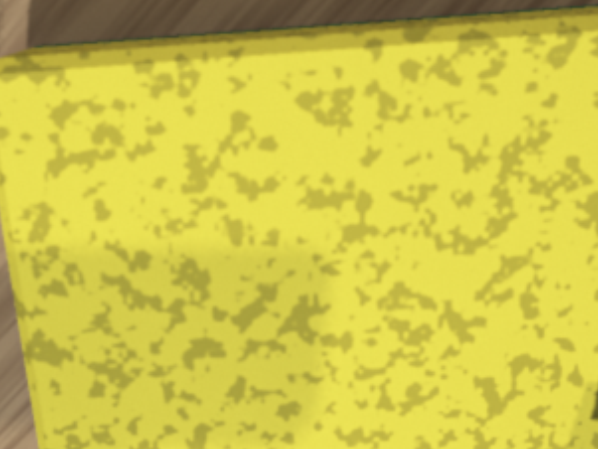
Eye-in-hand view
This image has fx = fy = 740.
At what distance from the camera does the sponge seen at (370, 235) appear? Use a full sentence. The depth of the sponge seen at (370, 235) is 4.5 inches.
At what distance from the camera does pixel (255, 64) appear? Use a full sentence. The depth of pixel (255, 64) is 4.1 inches.
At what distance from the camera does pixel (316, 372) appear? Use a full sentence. The depth of pixel (316, 372) is 4.7 inches.
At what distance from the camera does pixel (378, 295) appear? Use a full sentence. The depth of pixel (378, 295) is 4.6 inches.
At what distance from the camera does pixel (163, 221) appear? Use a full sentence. The depth of pixel (163, 221) is 4.3 inches.
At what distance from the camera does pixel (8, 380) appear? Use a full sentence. The depth of pixel (8, 380) is 5.8 inches.
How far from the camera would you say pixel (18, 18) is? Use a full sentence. The depth at pixel (18, 18) is 5.0 inches.
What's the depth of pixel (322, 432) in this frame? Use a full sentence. From the viewpoint of this photo, pixel (322, 432) is 4.8 inches away.
